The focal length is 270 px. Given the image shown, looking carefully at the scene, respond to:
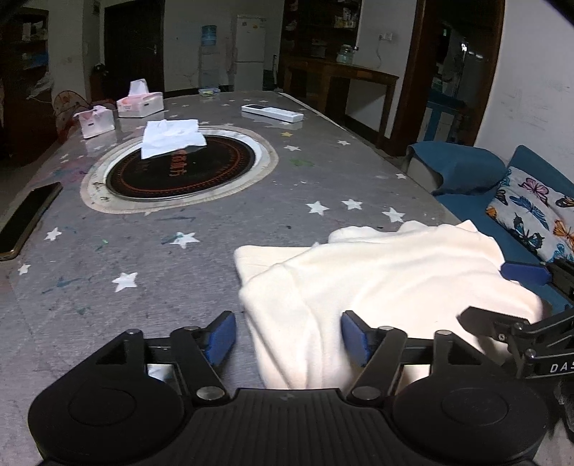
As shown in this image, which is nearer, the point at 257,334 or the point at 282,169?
the point at 257,334

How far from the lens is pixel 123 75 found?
9.740 ft

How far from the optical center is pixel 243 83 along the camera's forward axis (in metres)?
3.63

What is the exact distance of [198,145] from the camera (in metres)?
0.41

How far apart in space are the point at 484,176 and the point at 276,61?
4100mm

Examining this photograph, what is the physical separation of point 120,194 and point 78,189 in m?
0.09

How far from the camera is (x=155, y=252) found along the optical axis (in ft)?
0.71

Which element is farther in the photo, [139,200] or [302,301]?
[139,200]

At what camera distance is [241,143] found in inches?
16.48

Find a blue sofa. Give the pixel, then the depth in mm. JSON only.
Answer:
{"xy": [466, 179], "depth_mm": 977}

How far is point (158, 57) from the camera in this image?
120.72 inches

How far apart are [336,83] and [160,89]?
2.92 metres

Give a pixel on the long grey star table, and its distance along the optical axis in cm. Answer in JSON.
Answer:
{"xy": [151, 251], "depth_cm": 21.6}

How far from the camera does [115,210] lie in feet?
0.85

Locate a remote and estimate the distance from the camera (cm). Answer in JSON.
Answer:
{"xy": [273, 113], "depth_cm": 53.5}

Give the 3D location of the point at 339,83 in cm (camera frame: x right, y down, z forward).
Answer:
(57.9, -193.2, 257.4)

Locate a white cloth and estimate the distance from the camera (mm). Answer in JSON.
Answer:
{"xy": [172, 138], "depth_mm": 420}

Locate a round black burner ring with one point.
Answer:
(179,169)

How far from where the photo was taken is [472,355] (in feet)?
0.23

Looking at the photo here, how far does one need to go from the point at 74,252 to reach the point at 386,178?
0.41 meters

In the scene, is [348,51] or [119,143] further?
[348,51]

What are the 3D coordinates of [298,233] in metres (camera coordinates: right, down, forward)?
(0.009, -0.017, 0.251)
